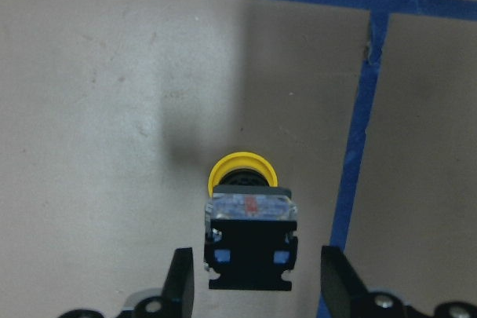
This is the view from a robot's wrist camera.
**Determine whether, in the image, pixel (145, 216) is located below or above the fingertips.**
above

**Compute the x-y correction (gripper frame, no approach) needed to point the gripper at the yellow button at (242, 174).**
left by 0.6 centimeters, then up by 3.4 centimeters

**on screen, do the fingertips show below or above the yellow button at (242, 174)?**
below

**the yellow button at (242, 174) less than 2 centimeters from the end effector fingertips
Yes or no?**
no

